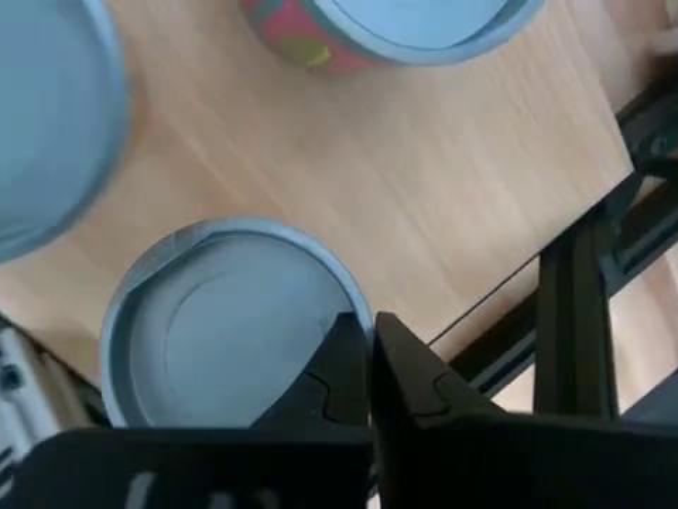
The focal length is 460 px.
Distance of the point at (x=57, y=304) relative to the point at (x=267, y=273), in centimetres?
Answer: ~12.7cm
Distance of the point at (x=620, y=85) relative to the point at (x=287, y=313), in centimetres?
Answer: ~22.2cm
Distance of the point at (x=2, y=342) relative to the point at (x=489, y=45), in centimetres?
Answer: ~20.4cm
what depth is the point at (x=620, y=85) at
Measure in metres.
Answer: It's 0.237m away.
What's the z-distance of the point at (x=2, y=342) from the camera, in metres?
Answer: Looks like 0.178m.
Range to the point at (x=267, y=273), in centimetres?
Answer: It's about 10.8cm away.
